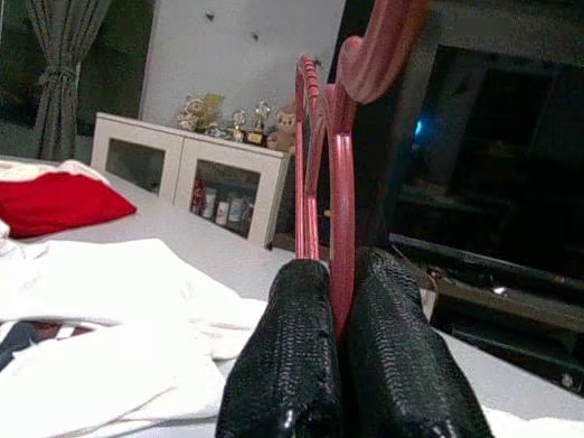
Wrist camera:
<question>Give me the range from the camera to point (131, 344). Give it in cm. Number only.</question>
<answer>38.4</answer>
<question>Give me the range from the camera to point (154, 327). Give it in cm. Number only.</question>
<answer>41.6</answer>
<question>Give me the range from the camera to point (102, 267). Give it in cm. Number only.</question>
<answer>60.1</answer>
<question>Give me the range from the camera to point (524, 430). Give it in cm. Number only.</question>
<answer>42.5</answer>
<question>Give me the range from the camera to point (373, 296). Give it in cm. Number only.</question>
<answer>7.6</answer>
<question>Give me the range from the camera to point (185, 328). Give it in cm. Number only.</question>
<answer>43.2</answer>
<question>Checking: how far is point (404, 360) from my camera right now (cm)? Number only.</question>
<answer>6.1</answer>
